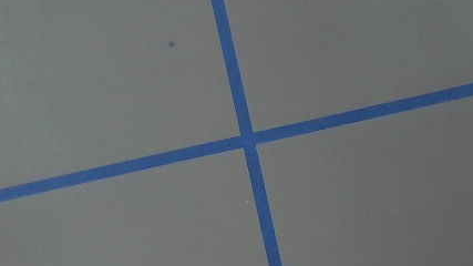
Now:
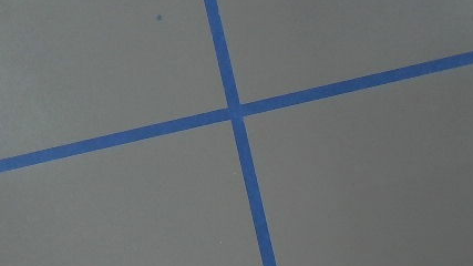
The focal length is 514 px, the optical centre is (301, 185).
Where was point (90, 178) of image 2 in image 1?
[102, 207]
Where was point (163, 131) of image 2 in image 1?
[176, 159]
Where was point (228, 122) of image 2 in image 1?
[241, 150]
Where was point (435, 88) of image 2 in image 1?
[451, 116]
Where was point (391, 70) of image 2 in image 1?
[406, 98]
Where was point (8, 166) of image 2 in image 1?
[19, 194]
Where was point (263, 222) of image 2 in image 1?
[276, 252]
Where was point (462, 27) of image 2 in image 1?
out of view
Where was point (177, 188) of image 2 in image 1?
[190, 217]
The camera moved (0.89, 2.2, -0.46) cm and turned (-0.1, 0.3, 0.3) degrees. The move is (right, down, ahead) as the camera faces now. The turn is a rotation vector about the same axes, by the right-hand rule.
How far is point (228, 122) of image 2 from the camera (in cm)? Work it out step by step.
In image 1: (241, 150)
Lens distortion: small
With the camera's turn undone = (241, 150) rotated by (0.1, -0.3, -0.3) degrees = (238, 149)
Parallax in y = 149 - 122 = 27 px
Pixels from centre = 149 - 185 = -36 px
Depth = (focal length × move down - pixels from centre × move ahead) / parallax = (514 × 2.2 - (-36) × (-0.46)) / 27 = (1130.8 - 16.56) / 27 = 1114.24 / 27 = 41.3 cm
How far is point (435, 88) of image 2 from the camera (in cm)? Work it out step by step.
In image 1: (451, 116)
Lens distortion: small
With the camera's turn undone = (451, 116) rotated by (0.1, -0.3, -0.3) degrees = (448, 114)
Parallax in y = 114 - 88 = 26 px
Pixels from centre = 114 - 185 = -71 px
Depth = (focal length × move down - pixels from centre × move ahead) / parallax = (514 × 2.2 - (-71) × (-0.46)) / 26 = (1130.8 - 32.66) / 26 = 1098.14 / 26 = 42.2 cm
